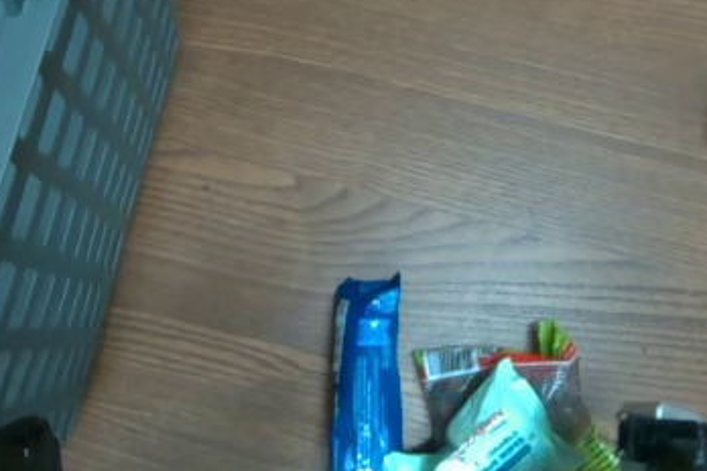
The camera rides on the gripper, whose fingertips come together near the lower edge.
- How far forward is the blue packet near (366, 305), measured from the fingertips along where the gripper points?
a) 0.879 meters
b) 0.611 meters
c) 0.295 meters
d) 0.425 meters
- c) 0.295 meters
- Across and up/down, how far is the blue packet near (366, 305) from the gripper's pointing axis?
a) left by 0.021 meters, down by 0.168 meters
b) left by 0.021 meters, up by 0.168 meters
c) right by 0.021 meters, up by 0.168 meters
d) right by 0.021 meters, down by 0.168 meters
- a) left by 0.021 meters, down by 0.168 meters
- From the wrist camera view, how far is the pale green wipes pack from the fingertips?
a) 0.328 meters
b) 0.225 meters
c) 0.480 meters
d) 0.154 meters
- a) 0.328 meters
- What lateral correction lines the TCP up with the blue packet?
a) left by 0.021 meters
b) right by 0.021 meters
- a) left by 0.021 meters
